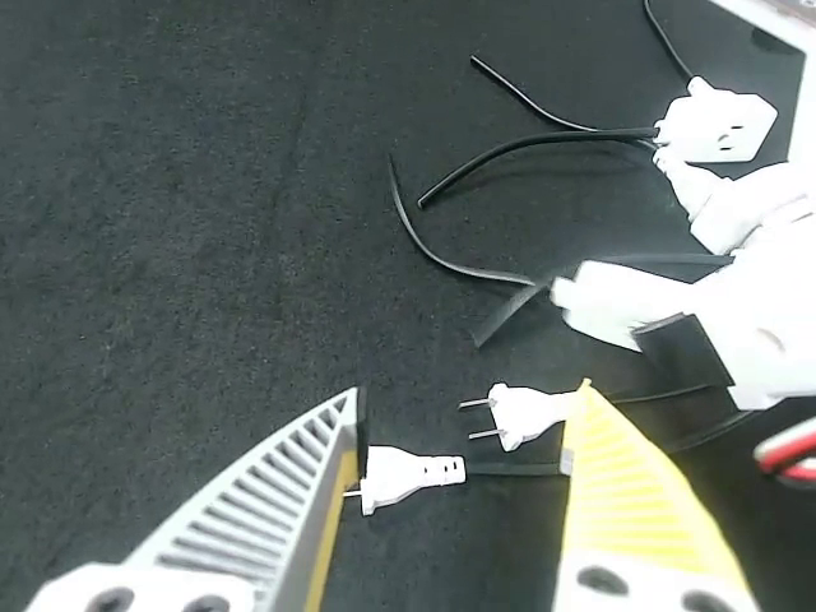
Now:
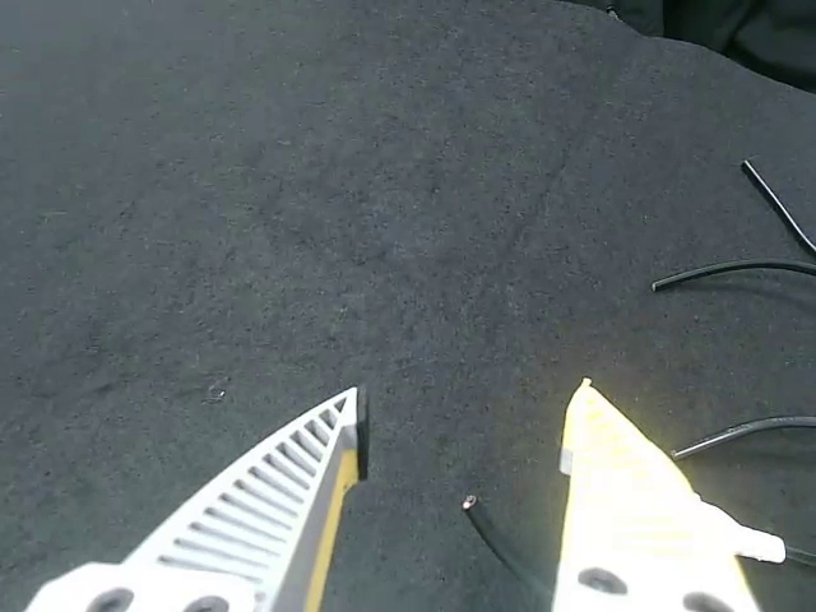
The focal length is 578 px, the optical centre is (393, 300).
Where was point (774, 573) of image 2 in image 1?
hidden
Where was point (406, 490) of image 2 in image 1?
hidden
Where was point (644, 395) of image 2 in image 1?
[438, 310]
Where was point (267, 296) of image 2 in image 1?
[20, 363]
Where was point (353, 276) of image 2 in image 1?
[113, 305]
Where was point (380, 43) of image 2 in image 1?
[75, 53]
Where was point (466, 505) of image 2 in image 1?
hidden
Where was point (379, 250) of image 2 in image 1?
[134, 268]
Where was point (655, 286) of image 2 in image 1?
[421, 203]
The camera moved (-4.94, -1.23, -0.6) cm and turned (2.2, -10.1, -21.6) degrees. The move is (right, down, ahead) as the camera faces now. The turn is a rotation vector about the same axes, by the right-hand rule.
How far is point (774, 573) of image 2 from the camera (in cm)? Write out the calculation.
Same point in image 1: hidden, so can't triangulate
Estimated depth: about 21.3 cm
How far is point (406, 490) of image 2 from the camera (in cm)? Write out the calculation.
Same point in image 1: hidden, so can't triangulate
Estimated depth: about 21.8 cm
